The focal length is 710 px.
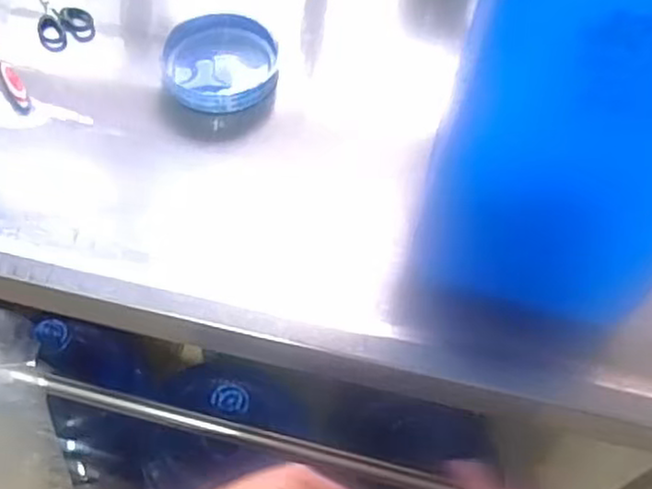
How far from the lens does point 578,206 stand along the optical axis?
0.445 metres

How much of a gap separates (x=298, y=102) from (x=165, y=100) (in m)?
0.316

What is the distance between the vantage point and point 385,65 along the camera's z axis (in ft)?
3.165

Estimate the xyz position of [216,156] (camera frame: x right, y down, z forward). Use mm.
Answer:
(-109, -85, 678)

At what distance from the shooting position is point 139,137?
0.676 metres

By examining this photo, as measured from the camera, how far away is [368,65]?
96.9cm

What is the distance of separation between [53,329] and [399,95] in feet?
1.851

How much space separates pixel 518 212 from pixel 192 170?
317 mm

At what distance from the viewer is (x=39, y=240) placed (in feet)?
1.910

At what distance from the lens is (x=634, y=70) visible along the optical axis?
398 millimetres

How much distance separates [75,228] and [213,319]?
0.157 metres

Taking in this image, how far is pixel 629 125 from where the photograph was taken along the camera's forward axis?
0.416 meters

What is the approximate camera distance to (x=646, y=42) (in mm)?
387

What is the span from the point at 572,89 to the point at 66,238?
15.76 inches

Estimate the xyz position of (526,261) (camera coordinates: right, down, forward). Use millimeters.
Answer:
(112, 10, 466)

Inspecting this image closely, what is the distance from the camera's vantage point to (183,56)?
724mm

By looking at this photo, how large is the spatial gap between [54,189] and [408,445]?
62.2 cm

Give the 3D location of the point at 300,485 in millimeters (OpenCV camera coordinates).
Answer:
(-17, 128, 384)
